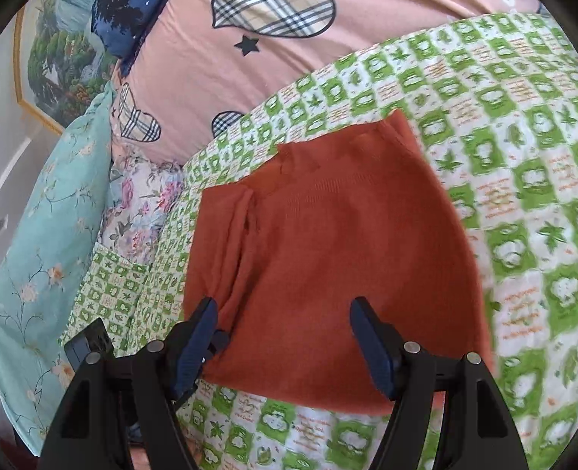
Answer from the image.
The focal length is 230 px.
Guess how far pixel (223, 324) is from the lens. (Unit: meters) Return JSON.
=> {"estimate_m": 0.251}
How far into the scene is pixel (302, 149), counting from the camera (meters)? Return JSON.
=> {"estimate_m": 0.310}
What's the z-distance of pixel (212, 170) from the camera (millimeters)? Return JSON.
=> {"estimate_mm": 536}
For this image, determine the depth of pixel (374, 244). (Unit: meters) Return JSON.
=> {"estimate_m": 0.191}
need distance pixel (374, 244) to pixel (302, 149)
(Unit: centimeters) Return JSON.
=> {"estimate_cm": 18.2}
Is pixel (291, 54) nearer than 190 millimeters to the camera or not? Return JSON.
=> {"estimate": false}
